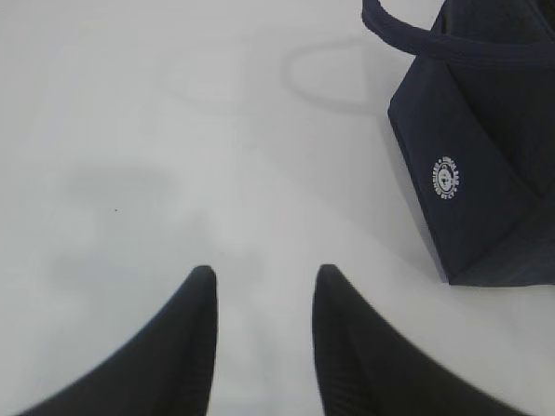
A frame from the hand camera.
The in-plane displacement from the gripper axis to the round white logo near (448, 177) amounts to 11.2 centimetres right and 2.6 centimetres down.
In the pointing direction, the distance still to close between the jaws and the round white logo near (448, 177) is 15.8 centimetres.
